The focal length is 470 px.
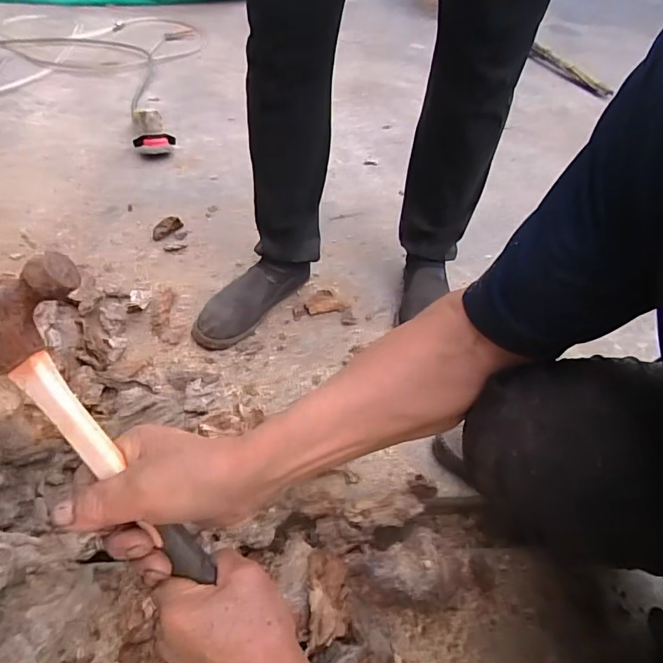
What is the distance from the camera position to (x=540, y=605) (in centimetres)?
58.3

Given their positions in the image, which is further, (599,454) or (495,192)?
(495,192)

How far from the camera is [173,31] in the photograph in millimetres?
2007

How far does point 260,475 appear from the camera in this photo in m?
0.333

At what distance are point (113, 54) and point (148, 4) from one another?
30.03 inches

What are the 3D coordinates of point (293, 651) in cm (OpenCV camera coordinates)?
(-2.4, 20.7, 30.5)

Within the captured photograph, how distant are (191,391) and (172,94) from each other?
1.212m

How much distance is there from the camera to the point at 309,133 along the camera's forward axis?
0.725 meters

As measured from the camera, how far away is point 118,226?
3.382 feet

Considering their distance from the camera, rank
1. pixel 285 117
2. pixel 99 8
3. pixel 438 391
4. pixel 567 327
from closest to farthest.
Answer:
pixel 567 327
pixel 438 391
pixel 285 117
pixel 99 8

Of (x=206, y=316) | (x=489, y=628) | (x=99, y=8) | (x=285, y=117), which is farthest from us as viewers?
(x=99, y=8)

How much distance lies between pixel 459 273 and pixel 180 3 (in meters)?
2.251

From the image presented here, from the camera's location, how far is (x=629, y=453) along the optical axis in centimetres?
28.4

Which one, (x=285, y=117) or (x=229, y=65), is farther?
(x=229, y=65)

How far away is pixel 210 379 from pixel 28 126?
1079mm

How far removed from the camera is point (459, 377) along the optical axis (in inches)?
14.71

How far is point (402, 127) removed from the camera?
153.9 cm

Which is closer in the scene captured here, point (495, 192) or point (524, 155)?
point (495, 192)

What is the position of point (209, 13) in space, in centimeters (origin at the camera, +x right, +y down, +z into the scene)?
(-57.9, -151.0, 225.4)

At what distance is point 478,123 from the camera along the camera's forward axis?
764 mm

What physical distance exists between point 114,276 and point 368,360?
720mm

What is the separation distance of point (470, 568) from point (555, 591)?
108mm

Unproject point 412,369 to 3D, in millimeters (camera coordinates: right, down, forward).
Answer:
(63, 29, 369)
